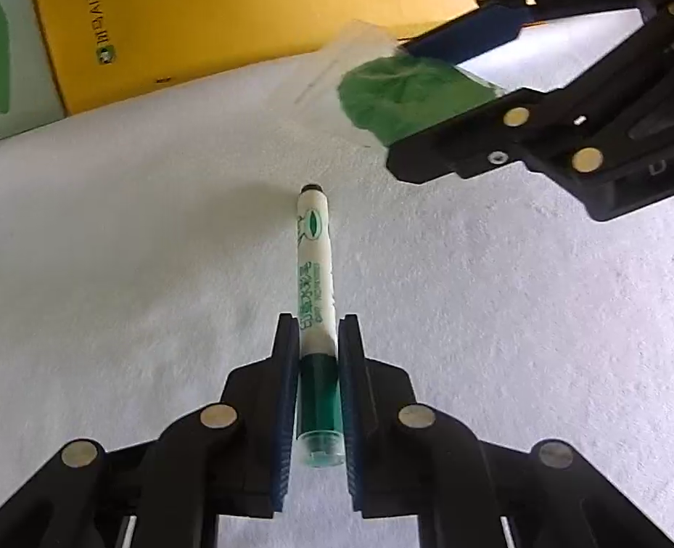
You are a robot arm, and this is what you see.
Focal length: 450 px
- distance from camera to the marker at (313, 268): 15 cm
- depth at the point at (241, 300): 17 cm
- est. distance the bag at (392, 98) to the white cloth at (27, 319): 17 cm
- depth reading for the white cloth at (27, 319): 15 cm
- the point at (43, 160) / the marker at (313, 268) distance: 14 cm
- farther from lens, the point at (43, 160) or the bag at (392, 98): the point at (43, 160)
